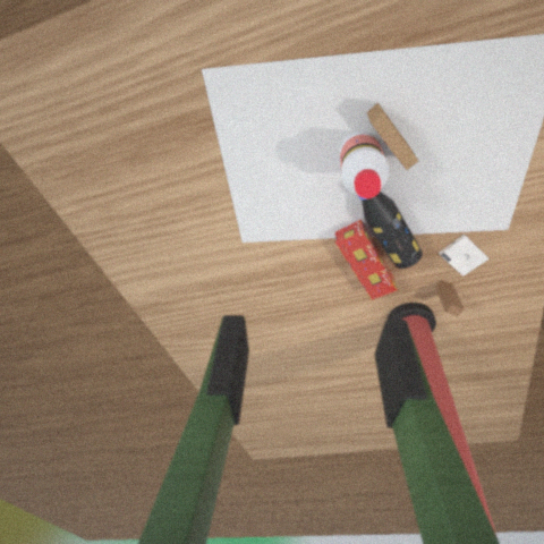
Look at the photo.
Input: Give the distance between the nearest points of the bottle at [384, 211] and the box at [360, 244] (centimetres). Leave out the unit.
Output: 0.9
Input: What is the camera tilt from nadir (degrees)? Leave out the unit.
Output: 38
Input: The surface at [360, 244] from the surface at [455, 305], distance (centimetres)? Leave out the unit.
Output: 18.9
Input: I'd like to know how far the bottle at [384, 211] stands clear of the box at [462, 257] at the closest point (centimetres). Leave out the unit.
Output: 4.3
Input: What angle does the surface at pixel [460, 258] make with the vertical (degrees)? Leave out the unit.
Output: 90
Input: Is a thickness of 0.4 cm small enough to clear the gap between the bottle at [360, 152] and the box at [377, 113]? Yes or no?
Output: Yes.
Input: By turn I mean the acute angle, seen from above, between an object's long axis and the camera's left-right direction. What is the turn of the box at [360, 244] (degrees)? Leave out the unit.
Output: 55
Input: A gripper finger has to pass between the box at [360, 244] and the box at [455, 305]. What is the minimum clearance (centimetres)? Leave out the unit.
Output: 7.9
